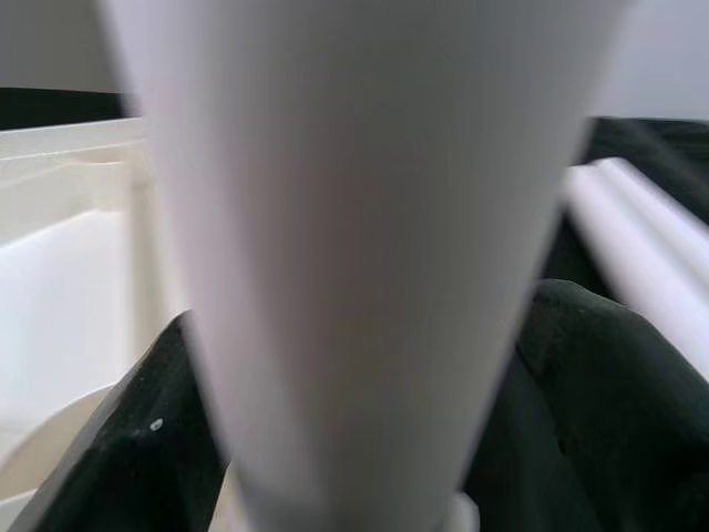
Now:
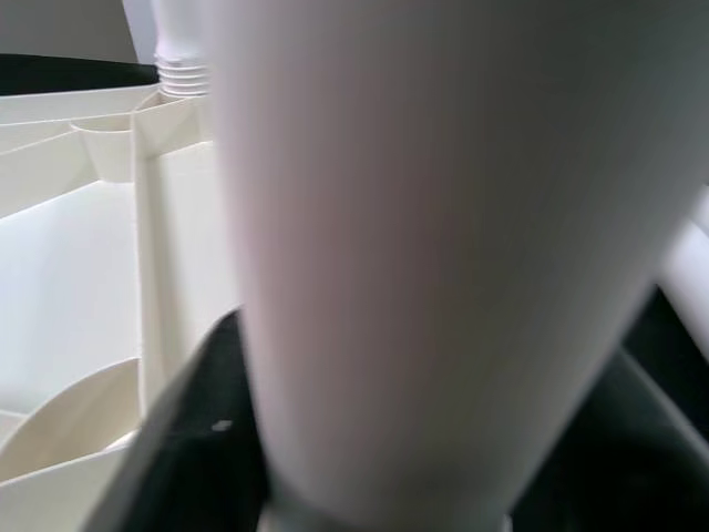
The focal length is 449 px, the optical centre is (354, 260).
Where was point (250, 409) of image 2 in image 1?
on the gripper
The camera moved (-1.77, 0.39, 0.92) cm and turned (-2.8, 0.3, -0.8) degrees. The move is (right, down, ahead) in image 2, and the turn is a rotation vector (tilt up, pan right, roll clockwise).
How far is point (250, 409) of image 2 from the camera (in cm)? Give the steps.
Match in image 1: it moves with the camera, so can't triangulate
Estimated depth ≈ 6.1 cm
